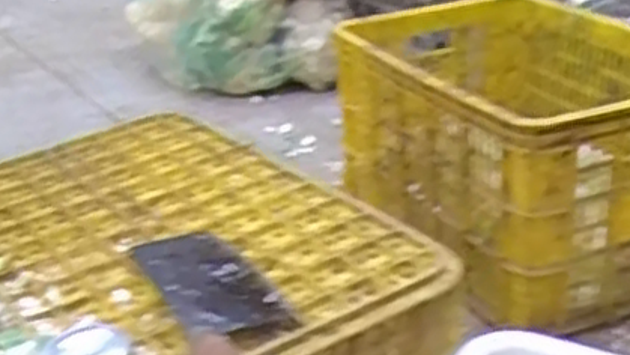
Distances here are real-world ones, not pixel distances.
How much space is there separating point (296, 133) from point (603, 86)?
0.657 m

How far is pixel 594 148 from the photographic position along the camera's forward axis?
46.50 inches

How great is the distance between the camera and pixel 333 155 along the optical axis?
1925 millimetres

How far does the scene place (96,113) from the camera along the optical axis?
2.415 meters

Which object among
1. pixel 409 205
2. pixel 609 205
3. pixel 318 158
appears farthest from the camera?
pixel 318 158

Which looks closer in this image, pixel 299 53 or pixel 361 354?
pixel 361 354

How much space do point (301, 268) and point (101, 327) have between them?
185 mm

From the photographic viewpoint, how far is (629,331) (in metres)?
1.255

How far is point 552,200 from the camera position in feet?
3.792

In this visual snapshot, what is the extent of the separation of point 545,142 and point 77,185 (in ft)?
1.757

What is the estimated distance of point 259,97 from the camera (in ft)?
7.546

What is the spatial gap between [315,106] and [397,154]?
2.365ft

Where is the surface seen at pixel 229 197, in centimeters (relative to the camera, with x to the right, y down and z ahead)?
(-9.0, 2.1, 100.1)

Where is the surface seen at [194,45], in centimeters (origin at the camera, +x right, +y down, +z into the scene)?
(-28.0, -30.6, 221.3)

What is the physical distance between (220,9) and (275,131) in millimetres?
383

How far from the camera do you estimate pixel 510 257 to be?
120.1 cm

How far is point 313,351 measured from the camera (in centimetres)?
73.7

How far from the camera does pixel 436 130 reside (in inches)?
52.15

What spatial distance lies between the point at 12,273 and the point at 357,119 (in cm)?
81.1

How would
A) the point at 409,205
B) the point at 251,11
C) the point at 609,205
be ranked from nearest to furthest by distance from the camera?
the point at 609,205, the point at 409,205, the point at 251,11

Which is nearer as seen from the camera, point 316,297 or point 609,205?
point 316,297

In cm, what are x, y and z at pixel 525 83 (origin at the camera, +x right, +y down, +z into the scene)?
(38.4, -17.2, 176.2)

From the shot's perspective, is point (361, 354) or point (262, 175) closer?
point (361, 354)
